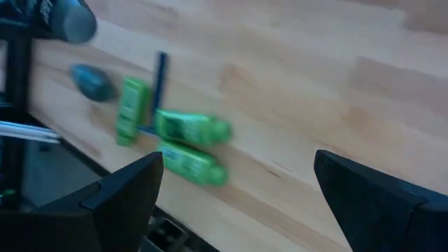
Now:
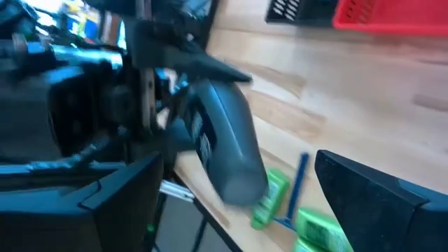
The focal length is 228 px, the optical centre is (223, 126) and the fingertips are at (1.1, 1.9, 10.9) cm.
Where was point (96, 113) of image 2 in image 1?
out of view
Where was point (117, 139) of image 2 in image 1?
out of view
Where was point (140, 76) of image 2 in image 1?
out of view
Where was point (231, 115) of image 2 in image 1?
out of view
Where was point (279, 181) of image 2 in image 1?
[138, 86]
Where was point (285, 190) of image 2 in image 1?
[146, 96]
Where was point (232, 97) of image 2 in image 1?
out of view
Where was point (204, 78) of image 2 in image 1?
out of view
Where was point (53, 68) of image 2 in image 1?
out of view
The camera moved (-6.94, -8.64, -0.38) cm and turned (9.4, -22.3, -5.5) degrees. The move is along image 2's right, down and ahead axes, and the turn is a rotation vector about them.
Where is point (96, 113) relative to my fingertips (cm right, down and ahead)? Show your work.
Same point in image 1: out of view, so can't triangulate
Depth ≈ 16.1 cm
Right of the camera = (x − centre x) × depth / focal length = (96 − 223) × 16.1 / 228 = -9.0 cm
Down from the camera = (y − centre y) × depth / focal length = (113 − 126) × 16.1 / 228 = -0.9 cm
From the fingertips = (right, down, depth) − fingertips = (-9.0, -0.9, 16.1) − (1.1, 1.9, 10.9) = (-10.1, -2.8, 5.2) cm
Would the fingertips close on that exact spot? no
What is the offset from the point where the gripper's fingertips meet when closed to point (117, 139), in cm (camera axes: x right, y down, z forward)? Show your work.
Same point in image 1: out of view, so can't triangulate
Depth ≈ 17.5 cm
Right of the camera = (x − centre x) × depth / focal length = (117 − 223) × 17.5 / 228 = -8.1 cm
Down from the camera = (y − centre y) × depth / focal length = (139 − 126) × 17.5 / 228 = 1.0 cm
From the fingertips = (right, down, depth) − fingertips = (-8.1, 1.0, 17.5) − (1.1, 1.9, 10.9) = (-9.2, -0.9, 6.6) cm
Would the fingertips close on that exact spot? no
